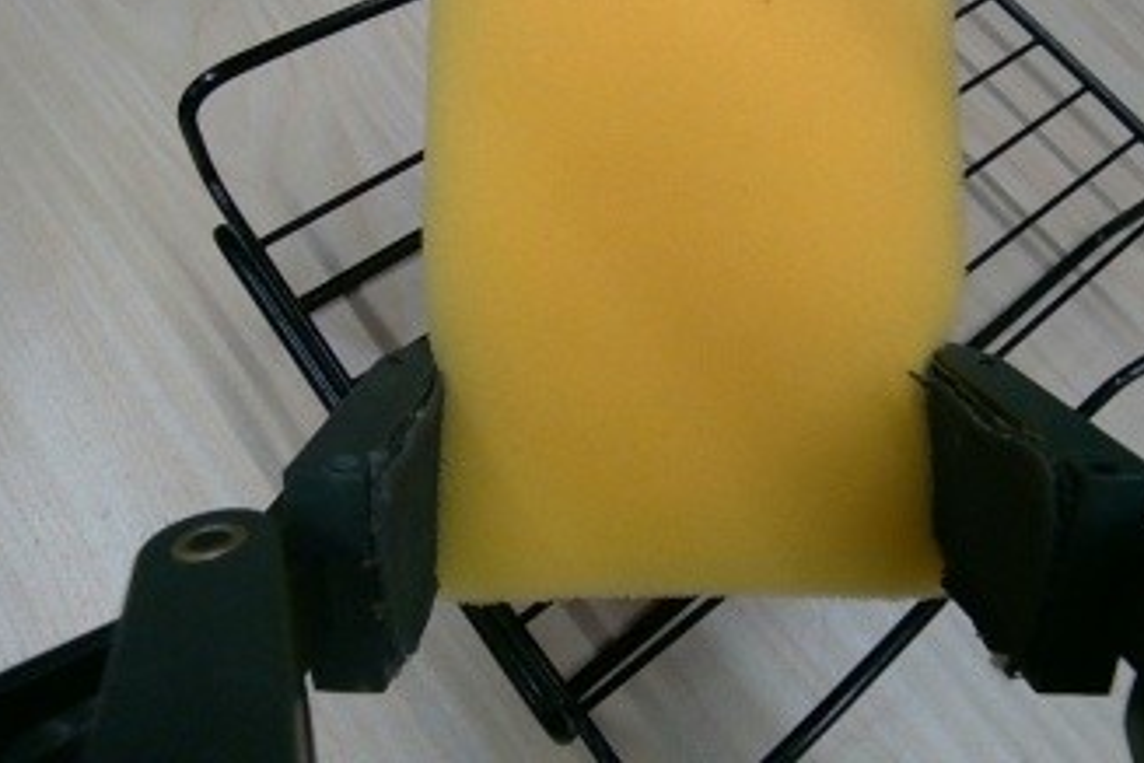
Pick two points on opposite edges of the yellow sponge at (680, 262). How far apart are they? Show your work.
Physical span ≈ 6.6 cm
Opposite edges: (428, 262), (956, 262)
Span in pixels = 956 - 428 = 528 px
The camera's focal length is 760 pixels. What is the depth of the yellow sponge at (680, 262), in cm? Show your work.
Distance = focal length · physical span / span in pixels = 760 · 6.6 / 528 = 9.5 cm
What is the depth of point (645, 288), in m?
0.093
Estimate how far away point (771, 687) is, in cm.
16.2
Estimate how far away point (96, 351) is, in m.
0.170
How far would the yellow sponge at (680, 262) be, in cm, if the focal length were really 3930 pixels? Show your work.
Distance = focal length · physical span / span in pixels = 3930 · 6.6 / 528 = 49.1 cm
